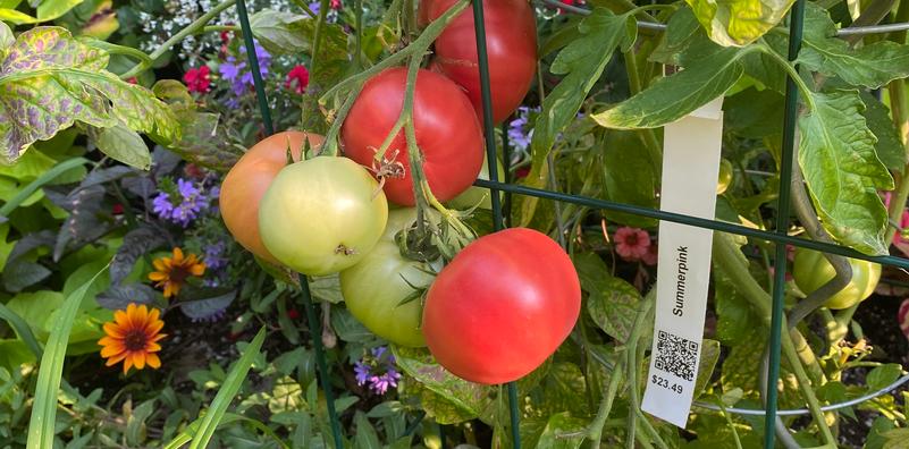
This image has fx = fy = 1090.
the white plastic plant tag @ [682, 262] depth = 564 mm
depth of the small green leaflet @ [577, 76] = 503 mm
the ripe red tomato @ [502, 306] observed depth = 494 mm
